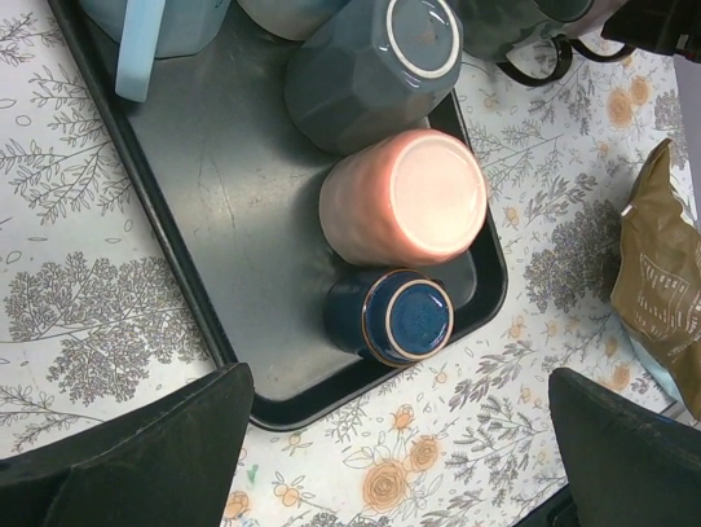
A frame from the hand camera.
Which word wrongly describes where the small dark blue mug located at (392, 317) is relative to the light blue mug located at (153, 29), right or left?
[A] left
[B] right
[A]
Looking at this photo directly, which side of the picture is the light blue mug located at (153, 29) on, right or left?
[A] right
[B] left
[B]
Turn the image upside down: which of the small dark blue mug located at (392, 317) or the light blue mug located at (153, 29) would now appear lower?
[A] the light blue mug
[B] the small dark blue mug
[A]
Cropping in from just one edge, from which edge, bottom or top, would the light blue mug located at (153, 29) survive longer than the small dark blue mug located at (392, 317)?
[A] bottom
[B] top
[A]
